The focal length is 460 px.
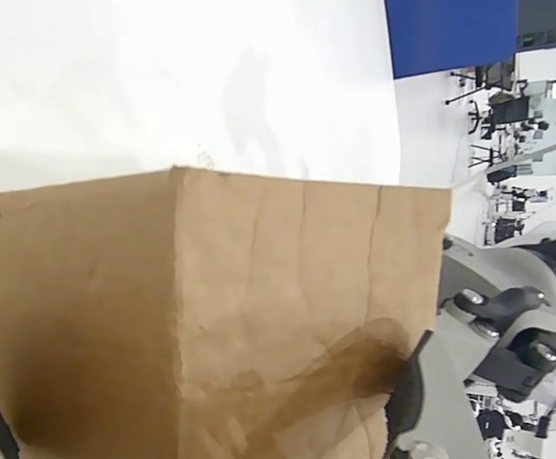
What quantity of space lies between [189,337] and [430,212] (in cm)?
8.0

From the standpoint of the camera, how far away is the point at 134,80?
0.19 meters

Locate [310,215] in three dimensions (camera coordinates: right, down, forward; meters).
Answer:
(0.007, -0.003, 0.105)

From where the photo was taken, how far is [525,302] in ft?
0.61

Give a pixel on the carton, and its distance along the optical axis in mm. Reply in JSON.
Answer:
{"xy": [188, 303], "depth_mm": 88}

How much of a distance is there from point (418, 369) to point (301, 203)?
0.151 feet

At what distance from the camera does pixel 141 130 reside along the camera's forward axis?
7.74 inches

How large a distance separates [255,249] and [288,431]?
4.8 cm

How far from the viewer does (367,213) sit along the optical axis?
117 mm

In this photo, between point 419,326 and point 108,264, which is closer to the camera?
point 108,264

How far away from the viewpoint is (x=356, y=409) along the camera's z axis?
0.13 meters

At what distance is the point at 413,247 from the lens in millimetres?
130

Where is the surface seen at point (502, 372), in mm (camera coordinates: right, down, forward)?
(82, 52, 174)

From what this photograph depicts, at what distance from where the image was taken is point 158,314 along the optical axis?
0.09 m

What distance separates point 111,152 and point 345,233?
0.11 metres

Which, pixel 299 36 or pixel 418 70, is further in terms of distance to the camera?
pixel 418 70

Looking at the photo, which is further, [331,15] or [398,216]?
[331,15]

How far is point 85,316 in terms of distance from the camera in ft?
0.31
